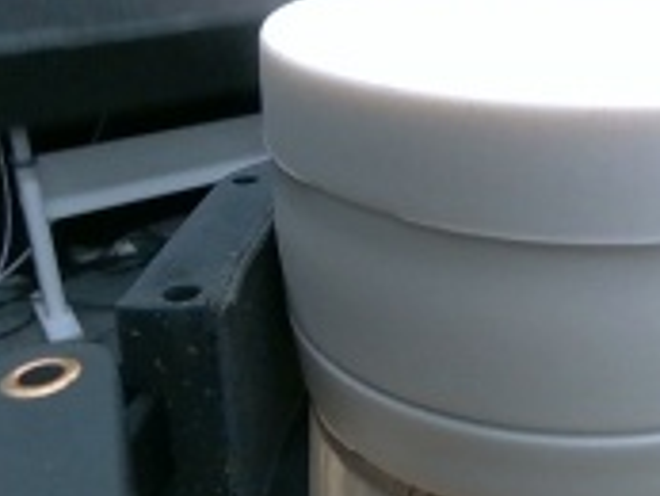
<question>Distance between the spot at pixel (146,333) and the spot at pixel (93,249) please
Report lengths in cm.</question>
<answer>180 centimeters</answer>
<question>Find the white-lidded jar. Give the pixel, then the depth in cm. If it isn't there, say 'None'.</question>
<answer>(581,265), 6 centimeters</answer>
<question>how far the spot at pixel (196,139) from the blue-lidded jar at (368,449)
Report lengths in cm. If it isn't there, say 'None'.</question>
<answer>None</answer>
